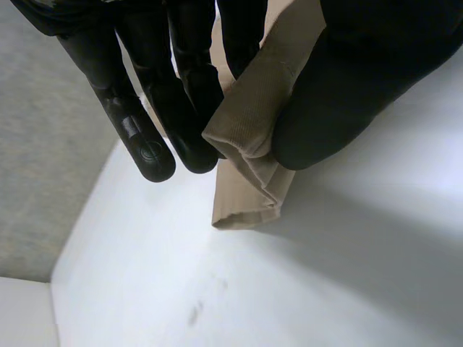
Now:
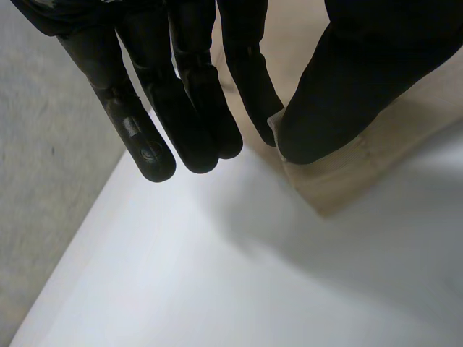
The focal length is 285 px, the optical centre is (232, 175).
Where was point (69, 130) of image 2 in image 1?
[79, 127]
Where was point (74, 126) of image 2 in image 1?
[82, 125]
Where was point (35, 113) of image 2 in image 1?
[57, 117]
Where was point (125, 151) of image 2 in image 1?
[118, 139]
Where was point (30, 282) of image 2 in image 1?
[62, 229]
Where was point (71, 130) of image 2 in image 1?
[81, 127]
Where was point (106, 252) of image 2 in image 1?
[115, 202]
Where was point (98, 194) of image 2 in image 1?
[102, 170]
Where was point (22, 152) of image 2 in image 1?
[50, 144]
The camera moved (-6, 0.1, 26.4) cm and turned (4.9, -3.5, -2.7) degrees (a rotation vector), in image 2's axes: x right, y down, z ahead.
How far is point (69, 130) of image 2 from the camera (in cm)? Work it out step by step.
Same point in image 1: (79, 127)
Lens distortion: small
Without the rotation = (79, 127) rotated by (-4.9, 3.5, 2.7) degrees = (104, 146)
Shift in x = 104 - 69 = 35 px
Pixels from centre = 104 - 232 = -128 px
Depth = (focal length * move right - pixels from centre * move ahead) / shift = (285 * (-6) - (-128) * 26.4) / 35 = (-1710 - (-3379.2)) / 35 = 1669.2 / 35 = 47.7 cm
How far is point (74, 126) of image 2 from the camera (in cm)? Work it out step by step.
Same point in image 1: (82, 125)
Lens distortion: small
Without the rotation = (82, 125) rotated by (-4.9, 3.5, 2.7) degrees = (107, 145)
Shift in x = 107 - 74 = 33 px
Pixels from centre = 107 - 232 = -125 px
Depth = (focal length * move right - pixels from centre * move ahead) / shift = (285 * (-6) - (-125) * 26.4) / 33 = (-1710 - (-3300)) / 33 = 1590 / 33 = 48.2 cm
